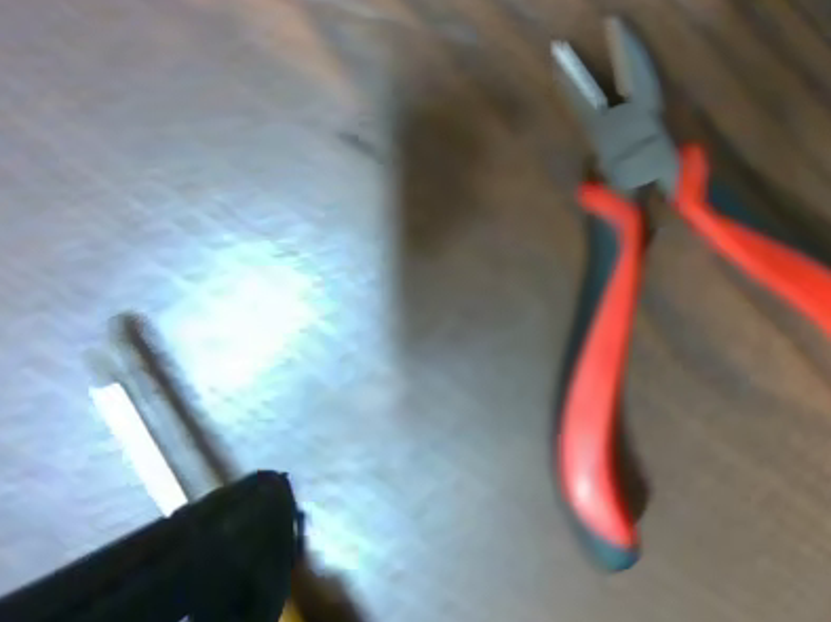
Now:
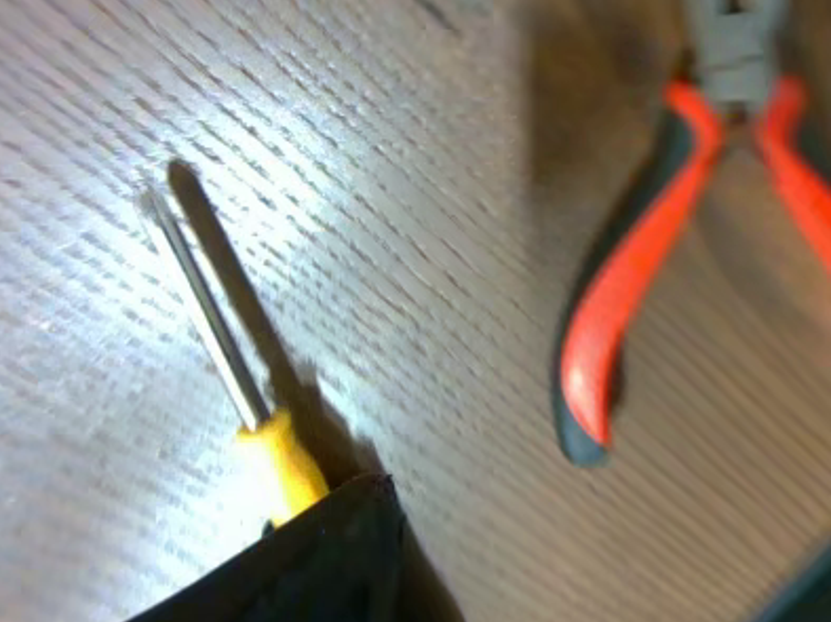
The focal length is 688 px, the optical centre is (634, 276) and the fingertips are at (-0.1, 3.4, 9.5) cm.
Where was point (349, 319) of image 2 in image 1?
[314, 445]
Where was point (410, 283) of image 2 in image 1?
[372, 406]
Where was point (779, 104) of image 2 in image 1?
[684, 173]
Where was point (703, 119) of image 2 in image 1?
[620, 211]
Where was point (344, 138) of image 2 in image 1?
[286, 275]
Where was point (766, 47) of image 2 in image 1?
[657, 126]
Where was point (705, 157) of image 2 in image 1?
[633, 244]
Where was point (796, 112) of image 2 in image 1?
[702, 176]
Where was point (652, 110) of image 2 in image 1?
[576, 216]
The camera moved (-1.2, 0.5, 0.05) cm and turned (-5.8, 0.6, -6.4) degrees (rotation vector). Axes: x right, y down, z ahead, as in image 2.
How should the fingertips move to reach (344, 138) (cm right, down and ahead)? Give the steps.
In image 1: (286, 275)
Lens distortion: small
With the camera's turn undone = (286, 275) rotated by (5.8, -0.6, 6.4) degrees = (280, 165)
Shift in x = 280 - 344 = -64 px
Pixels from centre = 280 - 634 = -354 px
Depth = (focal length * move right - pixels from centre * move ahead) / shift = (688 * (-1.2) - (-354) * 0.05) / (-64) = (-825.6 - (-17.7)) / (-64) = -807.9 / (-64) = 12.6 cm
Right of the camera = (x - centre x) * depth / focal length = (344 - 634) * 12.6 / 688 = -5.3 cm
Down from the camera = (y - centre y) * depth / focal length = (138 - 276) * 12.6 / 688 = -2.5 cm
Offset = (right, down, depth) - fingertips = (-5.3, -2.5, 12.6) - (-0.1, 3.4, 9.5) = (-5.2, -5.9, 3.1) cm
Between the fingers? no
